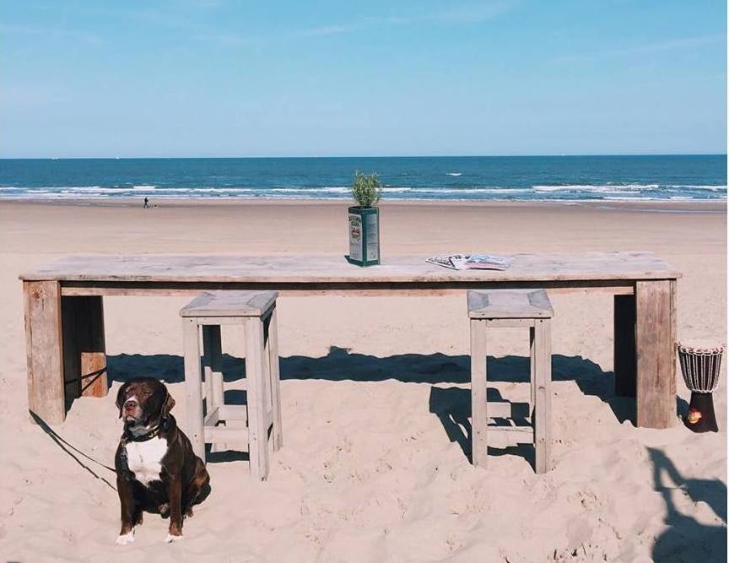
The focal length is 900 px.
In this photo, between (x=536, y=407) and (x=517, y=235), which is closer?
(x=536, y=407)

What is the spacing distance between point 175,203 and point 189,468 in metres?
32.6

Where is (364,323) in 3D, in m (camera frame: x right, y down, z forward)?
(0.00, 0.40, 8.64)

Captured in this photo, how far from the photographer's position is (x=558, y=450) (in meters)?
5.26

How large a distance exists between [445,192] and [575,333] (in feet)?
123

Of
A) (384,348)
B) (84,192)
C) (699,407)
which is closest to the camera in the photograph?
(699,407)

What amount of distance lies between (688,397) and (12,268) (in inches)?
375

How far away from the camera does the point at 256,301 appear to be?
5.11 metres

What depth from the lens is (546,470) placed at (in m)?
4.93

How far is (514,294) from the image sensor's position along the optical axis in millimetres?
5348

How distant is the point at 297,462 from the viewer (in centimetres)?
521

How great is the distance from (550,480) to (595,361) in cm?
260

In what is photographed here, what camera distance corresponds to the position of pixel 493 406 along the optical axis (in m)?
5.39

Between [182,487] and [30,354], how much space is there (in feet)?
6.51

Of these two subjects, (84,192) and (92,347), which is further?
(84,192)

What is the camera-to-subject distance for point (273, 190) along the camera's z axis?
51031mm

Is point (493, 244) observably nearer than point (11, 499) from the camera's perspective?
No

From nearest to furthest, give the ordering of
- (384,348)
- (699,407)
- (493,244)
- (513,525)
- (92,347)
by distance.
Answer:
(513,525)
(699,407)
(92,347)
(384,348)
(493,244)

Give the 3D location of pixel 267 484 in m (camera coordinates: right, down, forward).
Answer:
(-0.52, 1.10, 4.91)

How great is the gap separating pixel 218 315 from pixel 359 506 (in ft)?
4.14

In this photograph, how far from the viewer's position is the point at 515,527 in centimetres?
418

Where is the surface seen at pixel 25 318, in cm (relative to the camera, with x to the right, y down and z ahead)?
(-217, 24, 578)

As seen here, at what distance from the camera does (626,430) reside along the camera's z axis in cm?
549
